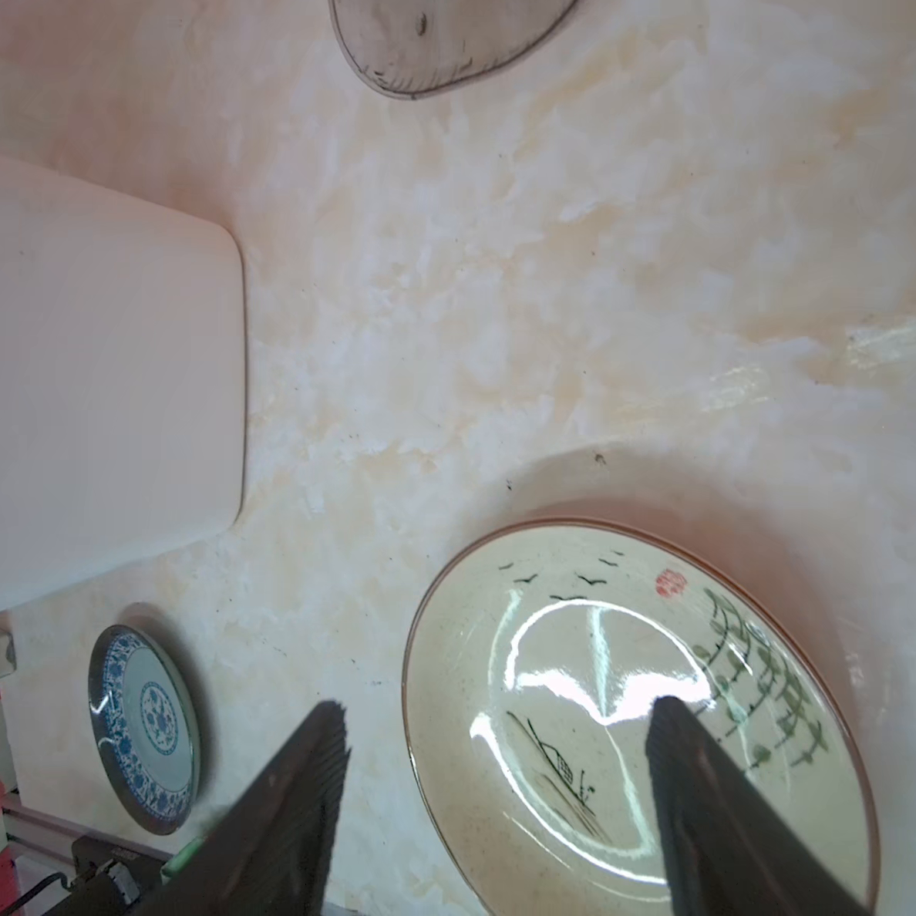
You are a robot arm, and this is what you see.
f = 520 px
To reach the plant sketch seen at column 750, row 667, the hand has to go right.
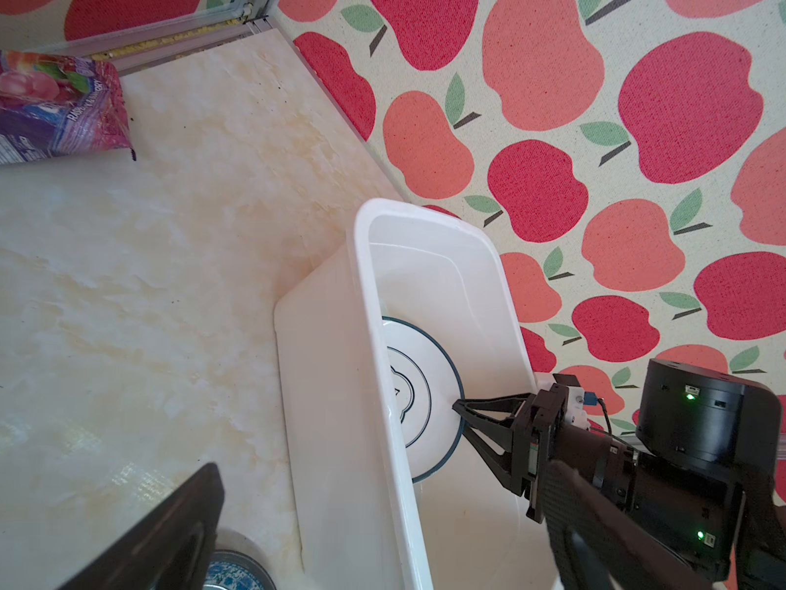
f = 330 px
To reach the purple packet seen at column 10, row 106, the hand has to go left.
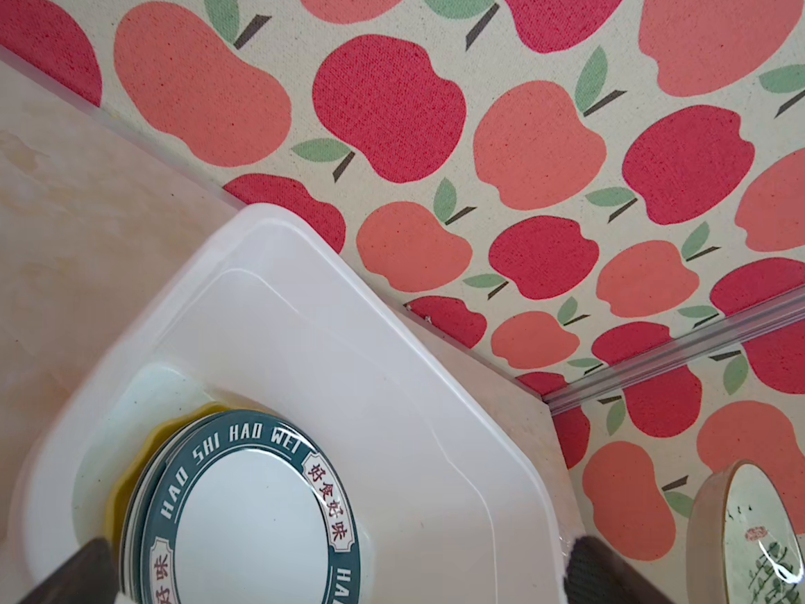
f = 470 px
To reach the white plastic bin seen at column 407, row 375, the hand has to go right.
